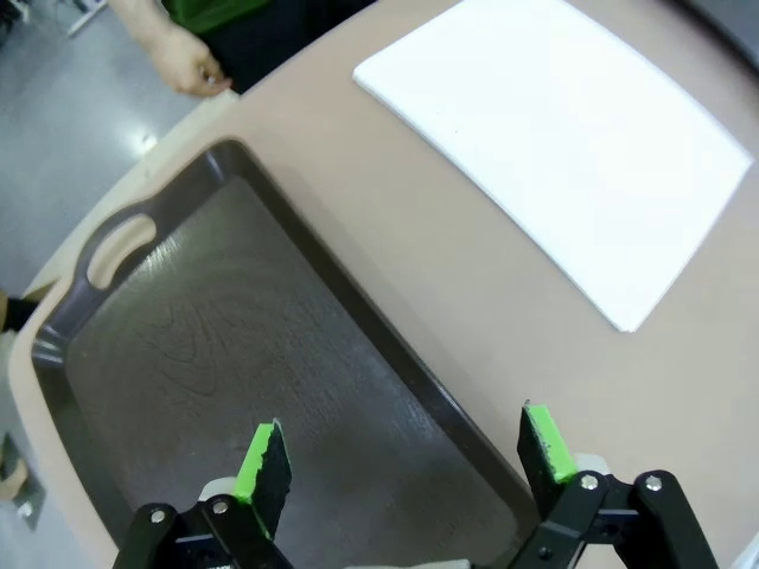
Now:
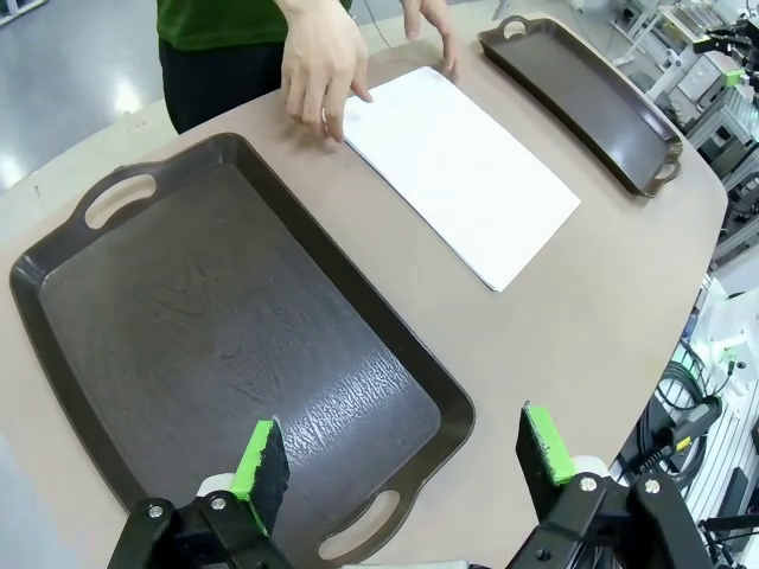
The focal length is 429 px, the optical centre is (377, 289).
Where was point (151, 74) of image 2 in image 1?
hidden
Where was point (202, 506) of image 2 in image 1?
on the gripper
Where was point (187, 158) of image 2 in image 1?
[182, 182]
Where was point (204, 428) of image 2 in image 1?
hidden
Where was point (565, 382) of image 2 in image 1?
[709, 458]
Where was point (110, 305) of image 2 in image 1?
[124, 379]
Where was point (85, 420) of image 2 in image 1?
[114, 504]
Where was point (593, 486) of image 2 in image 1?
on the gripper
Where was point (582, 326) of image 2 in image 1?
[747, 368]
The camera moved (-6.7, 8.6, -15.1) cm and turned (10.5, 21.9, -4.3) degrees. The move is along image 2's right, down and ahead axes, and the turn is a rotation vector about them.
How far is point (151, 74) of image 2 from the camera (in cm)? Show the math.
Same point in image 1: hidden, so can't triangulate
Estimated depth ≈ 153.9 cm
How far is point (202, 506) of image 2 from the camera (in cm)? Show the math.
Same point in image 1: it moves with the camera, so can't triangulate
Estimated depth ≈ 9.7 cm
